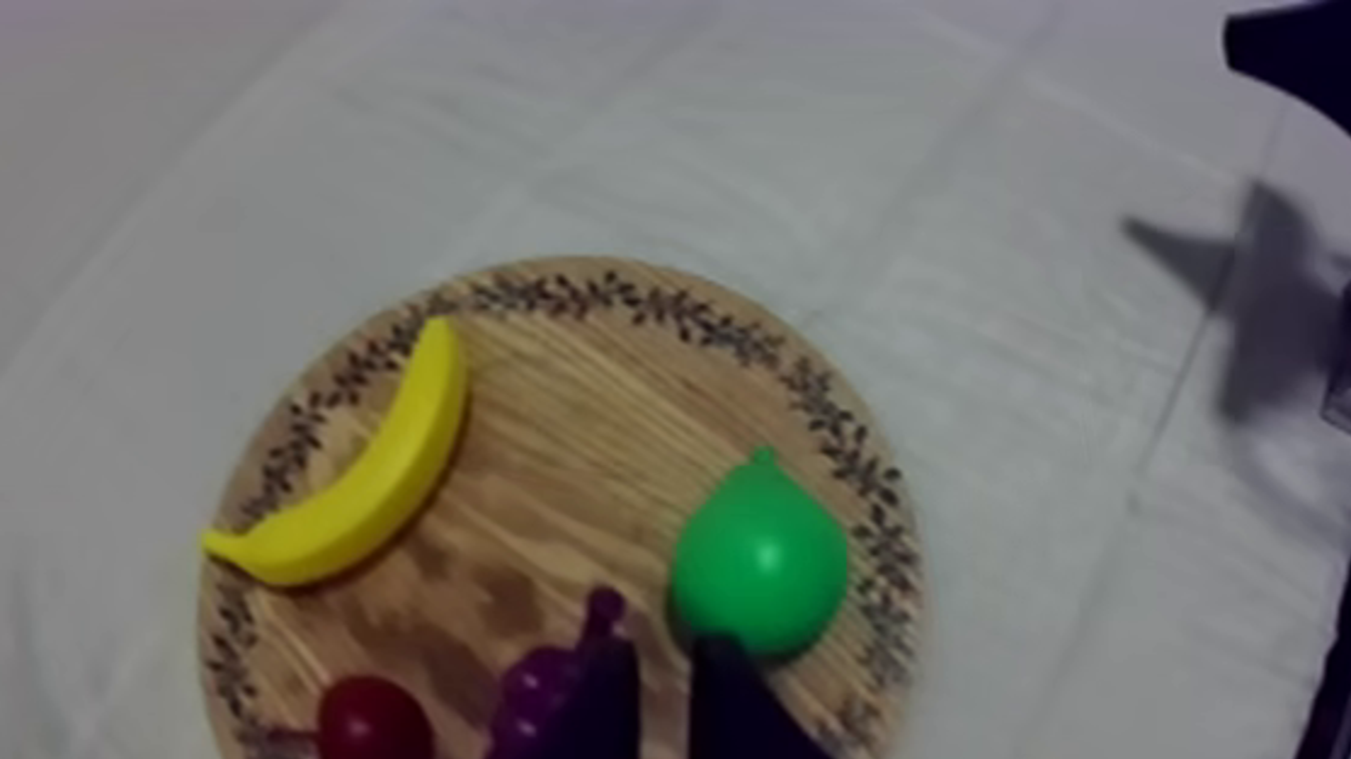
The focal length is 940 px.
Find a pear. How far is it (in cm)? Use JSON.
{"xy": [760, 558], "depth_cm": 34.2}
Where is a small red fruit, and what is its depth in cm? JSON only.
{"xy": [372, 733], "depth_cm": 34.6}
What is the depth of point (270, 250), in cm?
50.6
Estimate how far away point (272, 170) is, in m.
0.53
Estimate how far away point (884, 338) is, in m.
0.45
